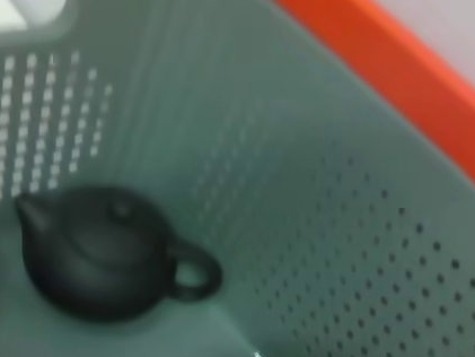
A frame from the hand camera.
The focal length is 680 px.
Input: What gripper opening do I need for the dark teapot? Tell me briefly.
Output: The span of the dark teapot from edge to edge is 8.7 cm.
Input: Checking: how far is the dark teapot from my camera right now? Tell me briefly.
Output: Along the camera's viewing axis, the dark teapot is 33.3 cm out.
